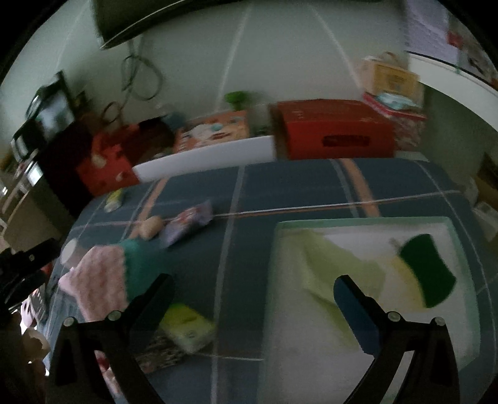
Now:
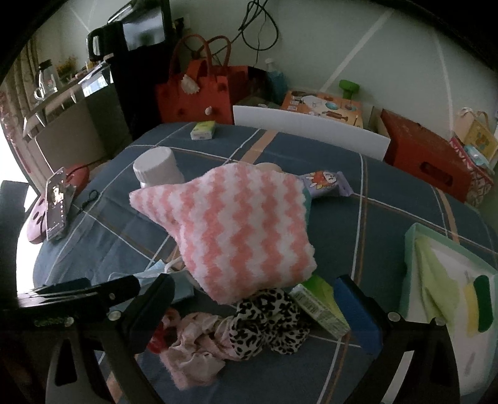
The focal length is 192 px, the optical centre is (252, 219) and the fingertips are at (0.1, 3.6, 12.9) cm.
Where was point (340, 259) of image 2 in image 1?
[206, 288]
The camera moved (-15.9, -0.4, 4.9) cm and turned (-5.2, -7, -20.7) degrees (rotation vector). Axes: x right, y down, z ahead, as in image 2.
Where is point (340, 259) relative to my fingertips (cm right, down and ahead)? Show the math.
Match in image 1: (206, 288)
Lens distortion: too large to triangulate
Depth by eye ≈ 20.7 cm
Right of the camera ≈ 10.4 cm
Down from the camera ≈ 4.8 cm
Offset = (right, down, depth) − fingertips = (10.4, 4.8, 20.7) − (0.1, 3.6, 12.9) = (10.3, 1.2, 7.8) cm
Would closing now pinch that exact spot? no
